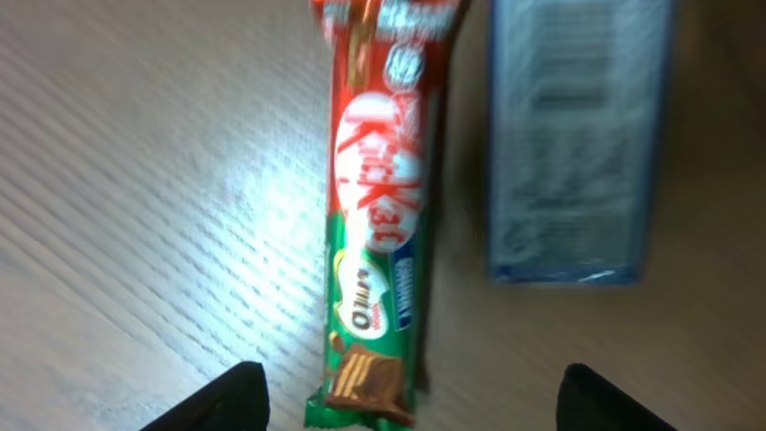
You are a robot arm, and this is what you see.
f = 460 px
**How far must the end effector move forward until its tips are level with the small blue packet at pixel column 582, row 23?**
3.9 centimetres

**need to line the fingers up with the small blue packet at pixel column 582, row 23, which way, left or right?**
Right

